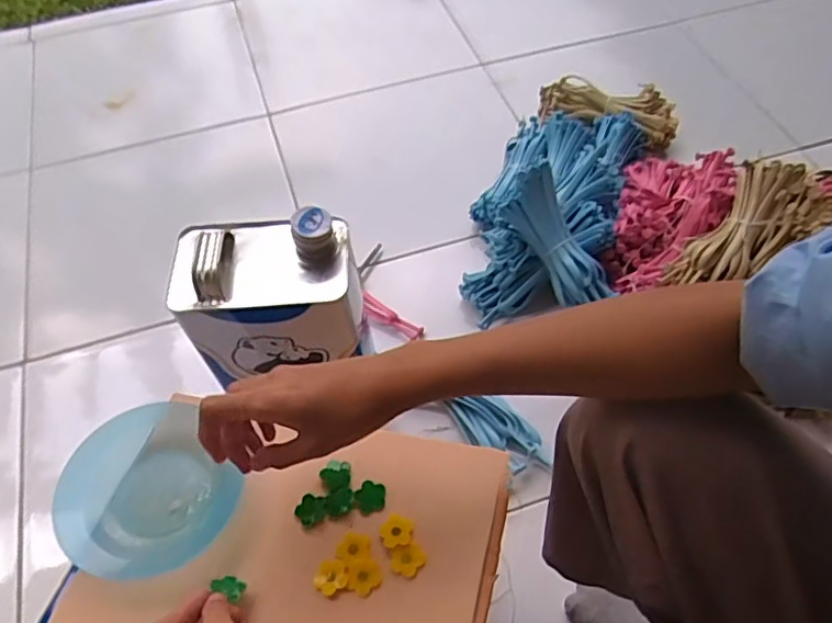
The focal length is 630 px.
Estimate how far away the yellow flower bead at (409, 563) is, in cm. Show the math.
Edges: (388, 558), (426, 558)
Real size ≈ 2.7 cm
Size in pixels = 426 - 388 = 38 px
Depth = focal length × real size / size in pixels = 630 × 2.7 / 38 = 44.8 cm
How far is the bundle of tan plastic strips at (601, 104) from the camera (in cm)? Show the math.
Edges: (541, 87), (678, 127)
Real size ≈ 23.1 cm
Size in pixels = √((678 - 541)² + (127 - 87)²) = 143 px
Depth = focal length × real size / size in pixels = 630 × 23.1 / 143 = 101.8 cm
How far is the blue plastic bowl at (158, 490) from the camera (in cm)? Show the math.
Edges: (54, 492), (242, 492)
Real size ≈ 13.6 cm
Size in pixels = 242 - 54 = 188 px
Depth = focal length × real size / size in pixels = 630 × 13.6 / 188 = 45.6 cm
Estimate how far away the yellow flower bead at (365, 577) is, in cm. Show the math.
Edges: (365, 557), (365, 597)
Real size ≈ 2.8 cm
Size in pixels = 597 - 557 = 40 px
Depth = focal length × real size / size in pixels = 630 × 2.8 / 40 = 44.1 cm
